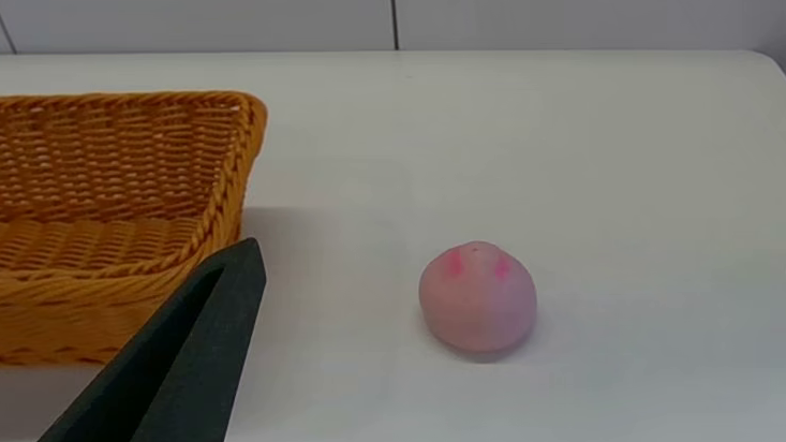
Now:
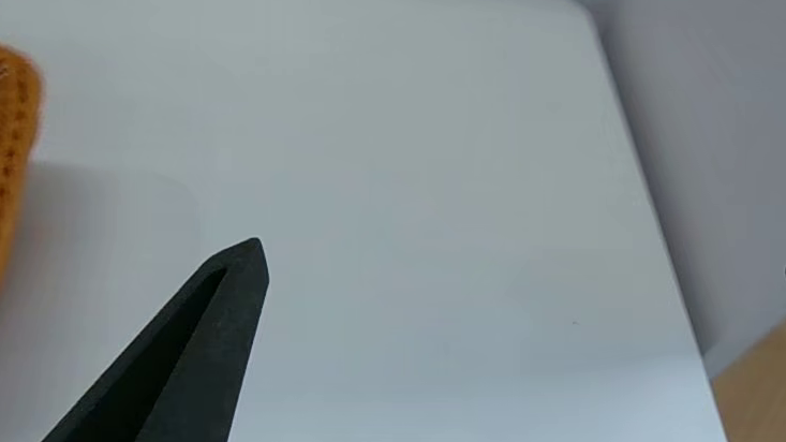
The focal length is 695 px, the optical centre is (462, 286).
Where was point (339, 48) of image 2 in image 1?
[524, 110]
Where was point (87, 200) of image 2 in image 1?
[301, 233]
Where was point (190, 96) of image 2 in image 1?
[390, 154]
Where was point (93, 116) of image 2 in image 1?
[308, 174]
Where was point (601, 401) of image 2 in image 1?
out of view
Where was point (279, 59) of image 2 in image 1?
[469, 123]
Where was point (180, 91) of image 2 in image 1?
[382, 152]
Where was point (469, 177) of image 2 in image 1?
[667, 195]
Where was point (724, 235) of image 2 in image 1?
out of view
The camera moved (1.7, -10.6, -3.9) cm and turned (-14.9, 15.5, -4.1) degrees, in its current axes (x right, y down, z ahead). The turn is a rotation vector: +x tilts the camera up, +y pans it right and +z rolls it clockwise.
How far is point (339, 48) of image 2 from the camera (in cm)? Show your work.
In image 1: (524, 110)
Lens distortion: small
With the camera's turn undone = (524, 110) rotated by (14.9, -15.5, 4.1) degrees = (351, -107)
Disparity in y = -107 - 48 = -155 px
Pixels from centre = -107 - 286 = -393 px
Depth = (focal length · move down - pixels from centre · move ahead) / disparity = (695 · (-10.6) - (-393) · (-3.9)) / (-155) = (-7367 - 1532.7) / (-155) = -8899.7 / (-155) = 57.4 cm
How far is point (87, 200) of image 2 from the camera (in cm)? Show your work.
In image 1: (301, 233)
Lens distortion: small
With the camera's turn undone = (301, 233) rotated by (14.9, -15.5, 4.1) degrees = (77, 3)
Disparity in y = 3 - 200 = -197 px
Pixels from centre = 3 - 286 = -283 px
Depth = (focal length · move down - pixels from centre · move ahead) / disparity = (695 · (-10.6) - (-283) · (-3.9)) / (-197) = (-7367 - 1103.7) / (-197) = -8470.7 / (-197) = 43.0 cm
